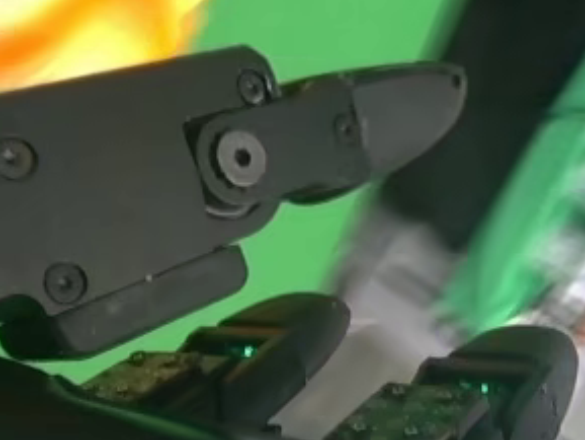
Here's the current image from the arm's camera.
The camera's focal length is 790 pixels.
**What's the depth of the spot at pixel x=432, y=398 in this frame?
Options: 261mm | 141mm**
141mm

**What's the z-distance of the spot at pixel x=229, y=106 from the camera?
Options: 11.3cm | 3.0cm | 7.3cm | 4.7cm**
11.3cm

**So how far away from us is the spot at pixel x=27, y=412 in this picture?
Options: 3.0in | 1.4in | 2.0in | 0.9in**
3.0in

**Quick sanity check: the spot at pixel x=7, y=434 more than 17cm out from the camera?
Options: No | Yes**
No

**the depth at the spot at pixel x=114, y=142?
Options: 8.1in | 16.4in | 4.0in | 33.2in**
4.0in

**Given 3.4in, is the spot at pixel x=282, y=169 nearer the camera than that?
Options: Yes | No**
No

